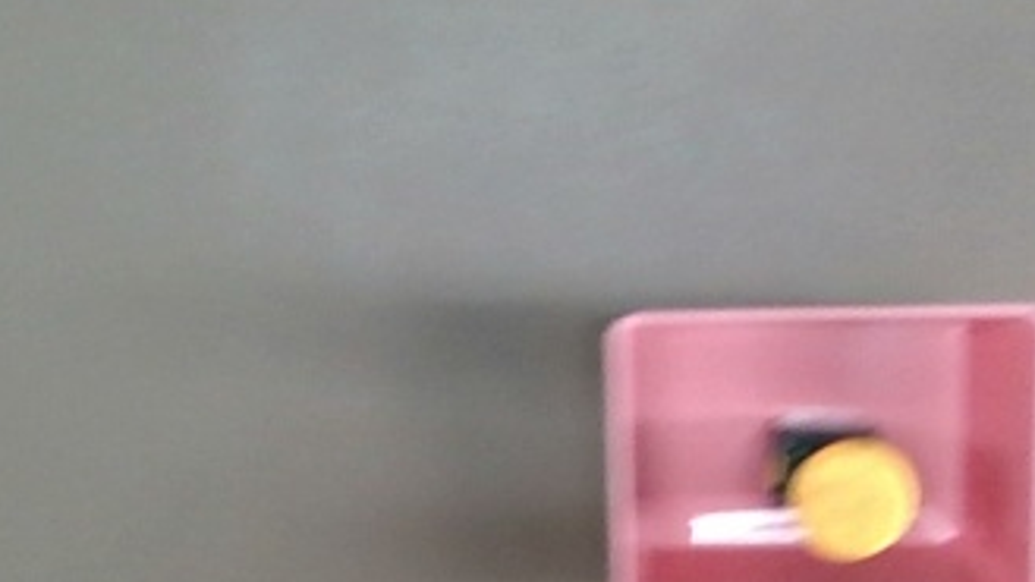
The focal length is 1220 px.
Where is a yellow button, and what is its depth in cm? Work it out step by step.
Location: (857, 495)
Edge pixels: (800, 525), (912, 469)
Span in pixels = √((912 − 800)² + (525 − 469)²) = 125 px
True span ≈ 4.1 cm
Depth = focal length × true span / span in pixels = 1220 × 4.1 / 125 = 40.0 cm
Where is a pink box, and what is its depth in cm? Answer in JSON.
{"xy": [957, 382], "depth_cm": 46.9}
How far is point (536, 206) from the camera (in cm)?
46.6
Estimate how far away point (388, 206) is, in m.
0.467
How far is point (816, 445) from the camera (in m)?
0.474
